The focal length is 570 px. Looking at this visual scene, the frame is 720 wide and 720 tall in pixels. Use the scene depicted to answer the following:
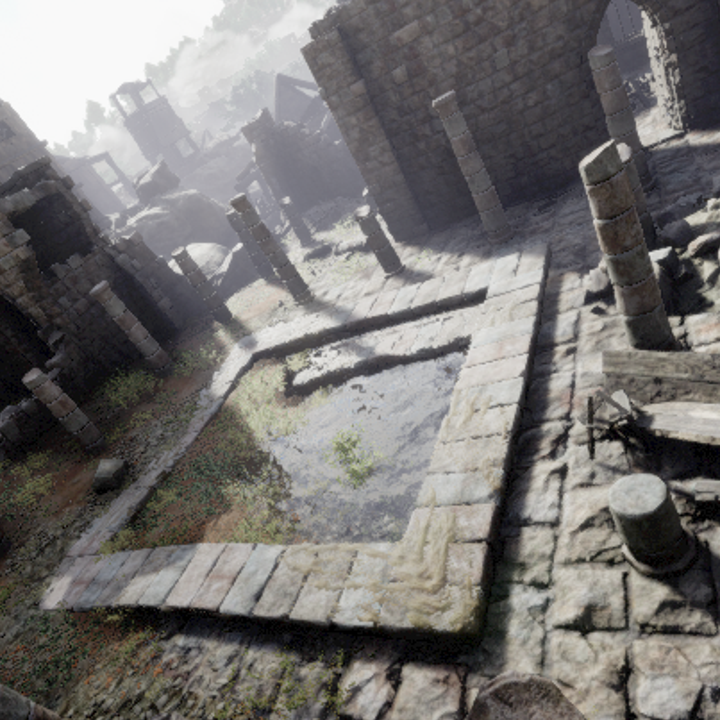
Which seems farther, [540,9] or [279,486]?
[540,9]

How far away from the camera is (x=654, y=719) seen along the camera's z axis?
4970 millimetres

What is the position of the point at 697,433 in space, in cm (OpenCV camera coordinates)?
(374, 82, 626)

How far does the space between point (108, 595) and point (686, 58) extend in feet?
57.9

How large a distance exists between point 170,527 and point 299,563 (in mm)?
4575

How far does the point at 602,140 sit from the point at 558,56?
2.53 metres

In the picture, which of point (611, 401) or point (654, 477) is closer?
point (654, 477)

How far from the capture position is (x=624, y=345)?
9299mm

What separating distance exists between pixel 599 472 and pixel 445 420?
2.70 metres

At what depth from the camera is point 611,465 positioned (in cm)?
746

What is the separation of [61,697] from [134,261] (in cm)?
1512

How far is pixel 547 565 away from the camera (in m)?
6.78

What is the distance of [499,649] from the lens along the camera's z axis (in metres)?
6.23

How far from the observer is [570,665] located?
5.71 m

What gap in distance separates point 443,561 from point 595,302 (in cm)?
619

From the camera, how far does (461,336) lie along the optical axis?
1290 centimetres

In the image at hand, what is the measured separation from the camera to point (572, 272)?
12.2 m

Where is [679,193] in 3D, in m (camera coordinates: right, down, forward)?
(6.49, -3.34, 11.63)

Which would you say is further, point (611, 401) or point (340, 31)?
point (340, 31)

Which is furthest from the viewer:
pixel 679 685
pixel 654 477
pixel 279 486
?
pixel 279 486

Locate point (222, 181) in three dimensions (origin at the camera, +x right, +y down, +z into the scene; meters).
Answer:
(-11.99, -15.52, 50.71)

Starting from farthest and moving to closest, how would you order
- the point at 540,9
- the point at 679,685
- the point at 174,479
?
the point at 540,9
the point at 174,479
the point at 679,685

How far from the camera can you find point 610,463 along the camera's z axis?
750cm
